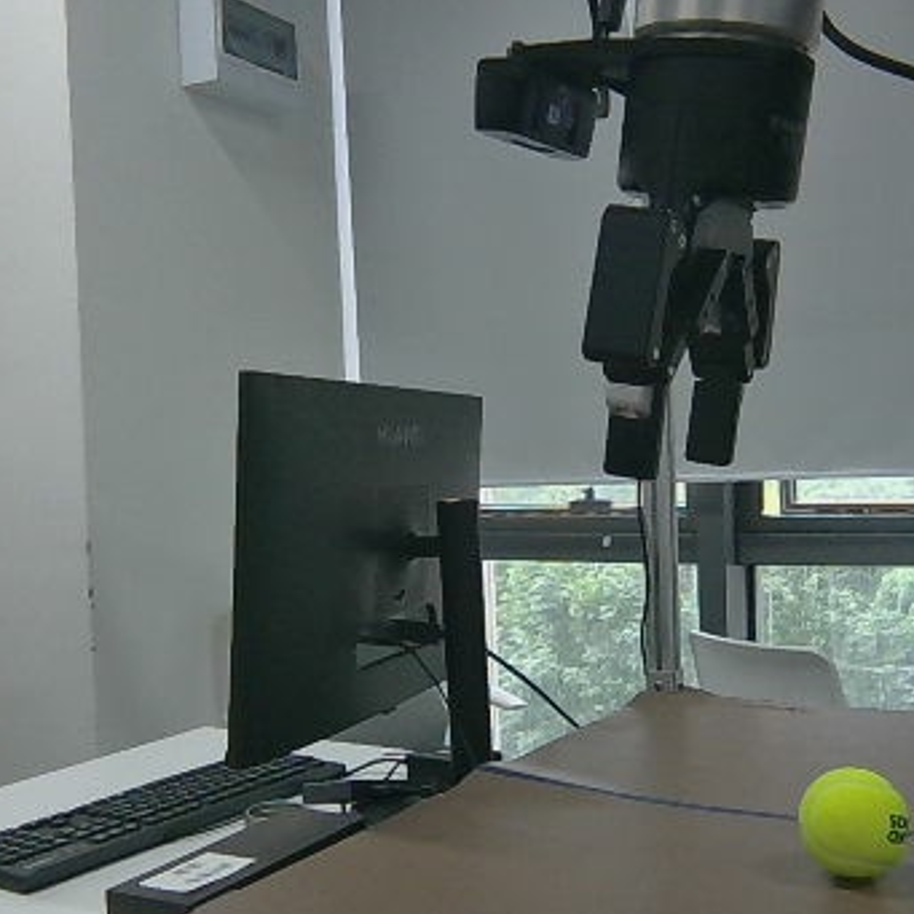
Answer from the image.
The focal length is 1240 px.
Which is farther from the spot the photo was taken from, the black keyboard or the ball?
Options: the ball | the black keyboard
the black keyboard
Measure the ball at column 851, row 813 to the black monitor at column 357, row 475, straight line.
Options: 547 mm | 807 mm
547 mm
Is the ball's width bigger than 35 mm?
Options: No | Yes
Yes
